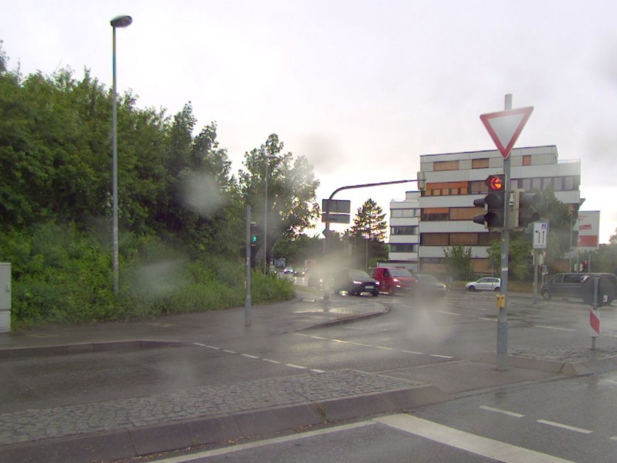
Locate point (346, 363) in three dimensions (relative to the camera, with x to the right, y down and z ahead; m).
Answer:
(0.60, 2.03, 8.70)

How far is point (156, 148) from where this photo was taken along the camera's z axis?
904 inches

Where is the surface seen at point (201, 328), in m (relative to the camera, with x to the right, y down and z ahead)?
(-2.64, 2.30, 13.27)

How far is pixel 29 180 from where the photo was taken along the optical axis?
54.2 feet

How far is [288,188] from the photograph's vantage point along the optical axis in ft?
166

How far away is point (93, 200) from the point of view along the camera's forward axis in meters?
18.8

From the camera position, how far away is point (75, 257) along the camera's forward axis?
48.2 feet

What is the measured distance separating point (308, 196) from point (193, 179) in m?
26.7

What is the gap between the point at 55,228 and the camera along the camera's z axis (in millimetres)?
17359

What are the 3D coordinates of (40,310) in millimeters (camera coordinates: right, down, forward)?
(-6425, 1813, 12637)

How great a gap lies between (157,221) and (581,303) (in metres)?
17.0

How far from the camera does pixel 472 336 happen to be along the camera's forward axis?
508 inches

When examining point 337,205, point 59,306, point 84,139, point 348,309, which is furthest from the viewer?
point 337,205

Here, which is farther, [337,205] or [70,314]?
[337,205]

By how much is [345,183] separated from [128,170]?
13417mm

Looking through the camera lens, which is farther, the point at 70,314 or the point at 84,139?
the point at 84,139

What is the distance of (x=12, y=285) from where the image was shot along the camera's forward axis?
40.6ft

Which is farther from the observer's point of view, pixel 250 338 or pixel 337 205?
pixel 337 205

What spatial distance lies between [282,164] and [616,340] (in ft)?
132

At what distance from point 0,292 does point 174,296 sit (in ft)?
21.3

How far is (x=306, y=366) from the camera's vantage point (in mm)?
8416

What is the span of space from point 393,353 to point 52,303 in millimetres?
8339

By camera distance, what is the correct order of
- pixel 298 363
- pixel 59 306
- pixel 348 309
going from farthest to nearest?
pixel 348 309, pixel 59 306, pixel 298 363
